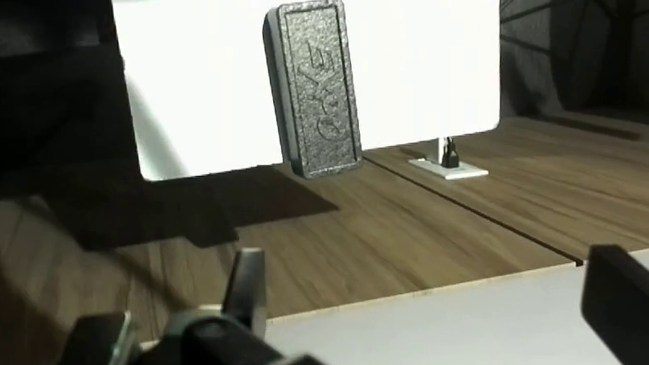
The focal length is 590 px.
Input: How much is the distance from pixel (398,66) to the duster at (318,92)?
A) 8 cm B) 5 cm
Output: A)
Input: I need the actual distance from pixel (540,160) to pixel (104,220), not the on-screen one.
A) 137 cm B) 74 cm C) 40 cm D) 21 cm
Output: B)
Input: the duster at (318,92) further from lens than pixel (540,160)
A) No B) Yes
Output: A)
